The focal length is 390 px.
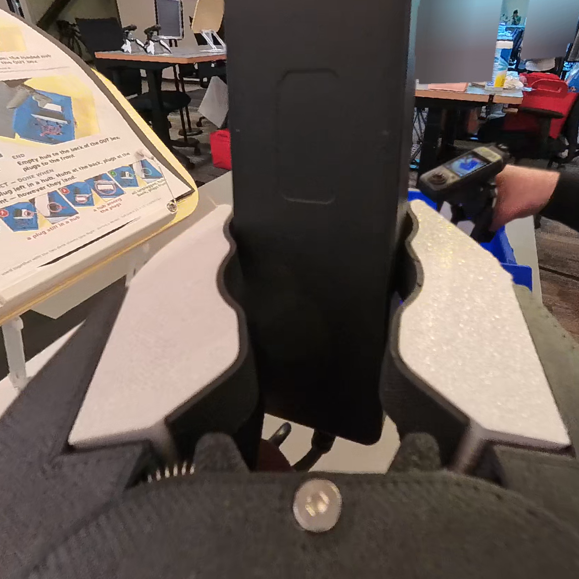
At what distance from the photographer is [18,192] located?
14.35 inches

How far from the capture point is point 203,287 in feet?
0.302

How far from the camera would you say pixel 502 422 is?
2.48 inches

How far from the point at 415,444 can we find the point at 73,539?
4.6 centimetres

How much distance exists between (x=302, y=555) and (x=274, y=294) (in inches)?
2.75

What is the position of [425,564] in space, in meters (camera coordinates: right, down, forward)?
(0.016, 0.031, 0.048)

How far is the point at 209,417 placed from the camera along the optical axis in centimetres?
7.3

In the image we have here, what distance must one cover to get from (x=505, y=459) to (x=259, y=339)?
0.076m

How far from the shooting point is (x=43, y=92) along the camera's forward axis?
413 millimetres

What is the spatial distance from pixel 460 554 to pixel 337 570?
0.014m

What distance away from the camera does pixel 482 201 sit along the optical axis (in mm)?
494

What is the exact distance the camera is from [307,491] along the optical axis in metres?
0.055

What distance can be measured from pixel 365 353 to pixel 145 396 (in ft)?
0.193

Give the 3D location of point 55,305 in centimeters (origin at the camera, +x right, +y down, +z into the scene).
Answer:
(-33.4, 1.6, 59.7)

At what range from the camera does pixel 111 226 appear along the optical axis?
40.0 centimetres

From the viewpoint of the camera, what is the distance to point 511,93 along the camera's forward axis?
5.174ft

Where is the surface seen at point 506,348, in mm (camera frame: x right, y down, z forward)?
(42, 11, 73)

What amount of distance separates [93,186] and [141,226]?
0.221ft
